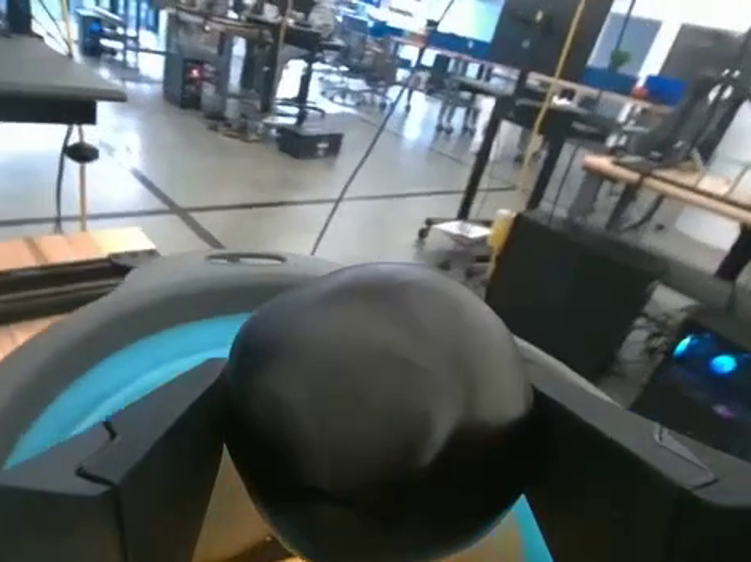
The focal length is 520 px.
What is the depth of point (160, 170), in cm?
335.5
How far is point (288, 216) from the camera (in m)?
3.154
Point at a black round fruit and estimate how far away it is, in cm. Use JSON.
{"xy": [374, 407], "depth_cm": 7.9}
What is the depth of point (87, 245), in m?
0.656
